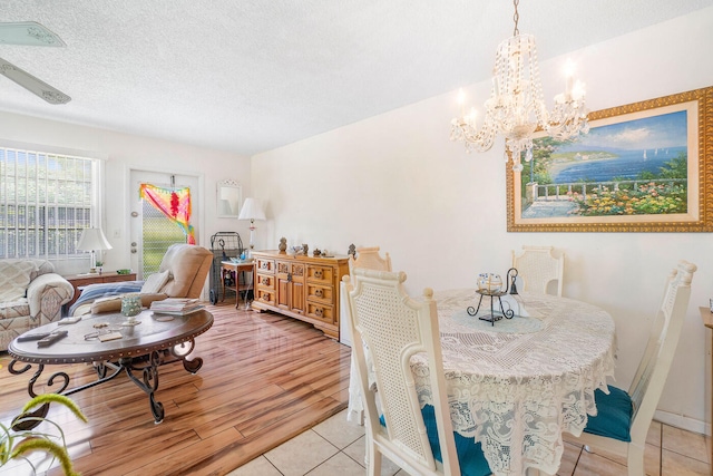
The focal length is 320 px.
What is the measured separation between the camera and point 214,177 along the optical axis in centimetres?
542

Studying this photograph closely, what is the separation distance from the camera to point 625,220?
2.18m

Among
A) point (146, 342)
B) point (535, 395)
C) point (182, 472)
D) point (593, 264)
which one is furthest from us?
point (593, 264)

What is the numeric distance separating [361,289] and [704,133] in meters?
2.38

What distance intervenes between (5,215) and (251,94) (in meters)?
3.32

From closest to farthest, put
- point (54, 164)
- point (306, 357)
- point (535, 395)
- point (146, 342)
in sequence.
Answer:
point (535, 395) → point (146, 342) → point (306, 357) → point (54, 164)

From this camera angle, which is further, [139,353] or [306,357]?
[306,357]

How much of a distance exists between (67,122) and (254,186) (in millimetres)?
2618

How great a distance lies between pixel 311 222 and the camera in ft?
15.1

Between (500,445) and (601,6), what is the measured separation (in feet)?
8.19

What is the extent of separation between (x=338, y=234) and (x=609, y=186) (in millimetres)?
2829

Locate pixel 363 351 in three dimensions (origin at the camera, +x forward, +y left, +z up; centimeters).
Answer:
(138, -3, -50)

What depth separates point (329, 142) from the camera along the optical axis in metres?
4.30

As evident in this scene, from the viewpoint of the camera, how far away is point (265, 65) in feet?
8.53

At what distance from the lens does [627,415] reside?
4.32 ft

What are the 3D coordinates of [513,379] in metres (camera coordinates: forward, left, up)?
(1.04, -0.52, -0.47)

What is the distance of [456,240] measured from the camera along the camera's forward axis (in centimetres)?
301

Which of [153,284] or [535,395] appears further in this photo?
[153,284]

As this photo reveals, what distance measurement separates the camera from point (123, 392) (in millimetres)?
2383

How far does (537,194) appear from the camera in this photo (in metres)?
2.54

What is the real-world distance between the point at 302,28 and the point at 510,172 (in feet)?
6.35

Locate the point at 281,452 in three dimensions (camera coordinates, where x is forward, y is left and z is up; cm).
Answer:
(178, 42, -121)

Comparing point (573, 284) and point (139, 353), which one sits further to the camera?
point (573, 284)
